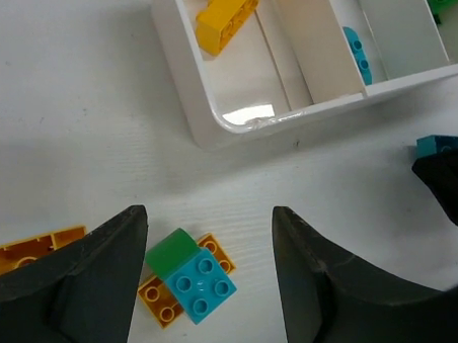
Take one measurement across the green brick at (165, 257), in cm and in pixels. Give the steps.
Real size ≈ 3.0 cm
Edges: (152, 268), (190, 238)
Size in pixels = √((190 − 152)² + (268 − 238)²) = 48 px
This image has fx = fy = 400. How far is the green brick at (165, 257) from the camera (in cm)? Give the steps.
Depth = focal length × real size / size in pixels = 400 × 3.0 / 48 = 25.0 cm
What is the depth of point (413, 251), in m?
0.341
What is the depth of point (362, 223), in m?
0.330
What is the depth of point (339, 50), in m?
0.280
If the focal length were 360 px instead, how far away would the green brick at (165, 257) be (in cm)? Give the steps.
Depth = focal length × real size / size in pixels = 360 × 3.0 / 48 = 22.5 cm
